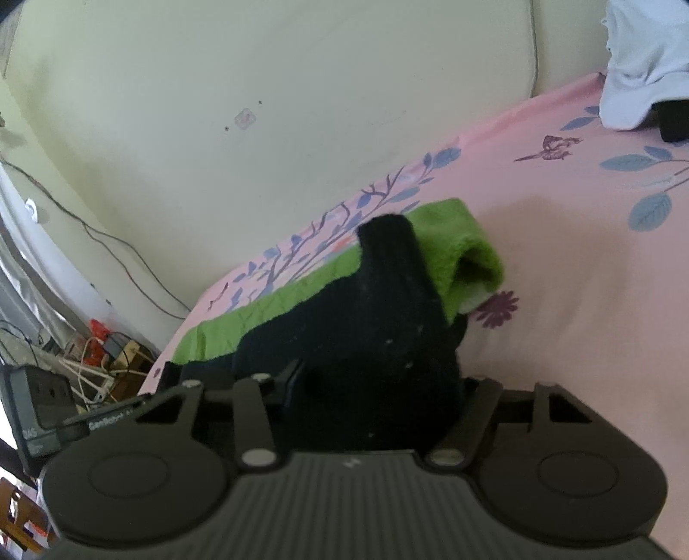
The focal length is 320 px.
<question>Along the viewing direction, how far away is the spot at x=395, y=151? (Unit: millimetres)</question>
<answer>It's 420 millimetres away.</answer>
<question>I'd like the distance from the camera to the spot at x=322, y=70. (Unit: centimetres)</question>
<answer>Its depth is about 35.4 centimetres.</answer>
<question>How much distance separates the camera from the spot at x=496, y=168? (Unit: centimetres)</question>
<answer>I'd estimate 27.6 centimetres.</answer>
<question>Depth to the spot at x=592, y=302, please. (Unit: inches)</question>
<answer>Around 5.2 inches.</answer>
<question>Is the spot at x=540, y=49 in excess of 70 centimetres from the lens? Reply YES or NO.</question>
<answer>NO.</answer>
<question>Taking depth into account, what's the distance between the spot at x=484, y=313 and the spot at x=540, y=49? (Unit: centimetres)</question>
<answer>Around 35.4 centimetres, point to point.</answer>
